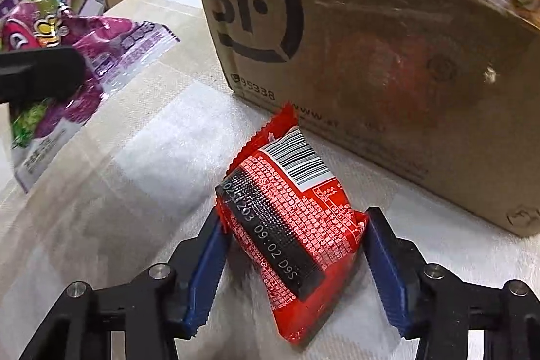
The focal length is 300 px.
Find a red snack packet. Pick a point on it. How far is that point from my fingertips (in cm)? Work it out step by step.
Where the fingertips would meet: pixel (298, 222), depth ≈ 12.9 cm
Red snack packet: pixel (295, 222), depth ≈ 9.8 cm
Forward = object depth - fingertip depth = 9.8 - 12.9 = -3.1 cm
Right of the fingertips ≈ -0.1 cm
Down from the fingertips ≈ -0.9 cm
Total distance = sqrt(forward^2 + right^2 + down^2) = sqrt((-3.1)^2 + (-0.1)^2 + (-0.9)^2) = 3.2 cm
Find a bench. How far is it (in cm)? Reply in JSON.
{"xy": [96, 222], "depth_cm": 14.2}
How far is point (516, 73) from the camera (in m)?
0.08
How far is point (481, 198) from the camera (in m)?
0.13
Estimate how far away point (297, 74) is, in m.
0.15
